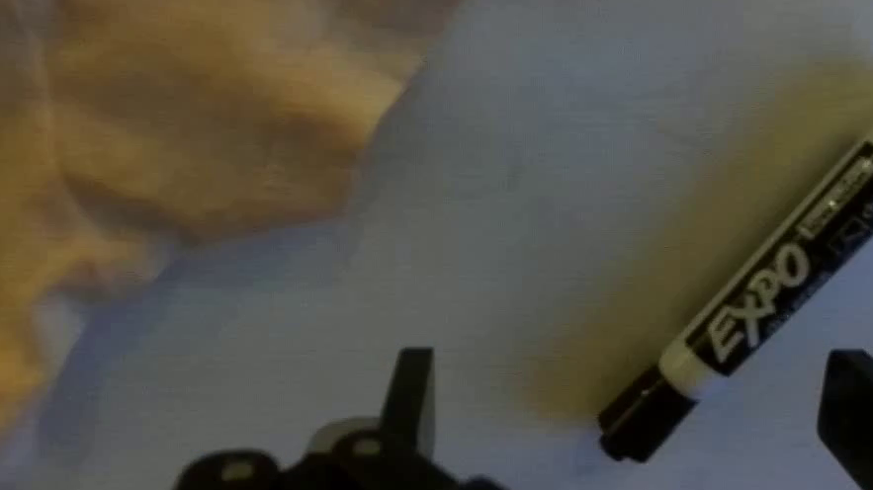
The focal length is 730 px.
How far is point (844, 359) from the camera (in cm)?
15.0
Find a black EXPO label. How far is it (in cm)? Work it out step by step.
Position in the image: (866, 192)
Opposite edges: (776, 236), (824, 283)
Size in the image = sqrt((824 - 776)^2 + (283 - 236)^2) = 67 px
Real size ≈ 1.6 cm
Depth = focal length * real size / size in the image = 730 * 1.6 / 67 = 17.4 cm
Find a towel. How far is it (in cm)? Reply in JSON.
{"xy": [136, 68], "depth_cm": 16.0}
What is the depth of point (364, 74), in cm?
16.1
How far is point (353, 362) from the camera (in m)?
0.204
